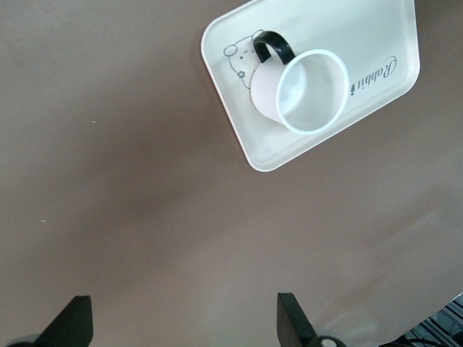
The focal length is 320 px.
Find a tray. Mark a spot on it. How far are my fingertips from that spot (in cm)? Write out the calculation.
Where the fingertips would meet: at (186, 301), depth ≈ 16.4 cm
Tray: at (259, 151), depth ≈ 45.9 cm
Forward = object depth - fingertip depth = 45.9 - 16.4 = 29.5 cm
Right of the fingertips ≈ 8.9 cm
Down from the fingertips ≈ -10.8 cm
Straight-line distance = sqrt(forward^2 + right^2 + down^2) = sqrt(29.5^2 + 8.9^2 + (-10.8)^2) = 32.7 cm
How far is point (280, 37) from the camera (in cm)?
34.0
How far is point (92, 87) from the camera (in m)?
0.365
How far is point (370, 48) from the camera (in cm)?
45.2
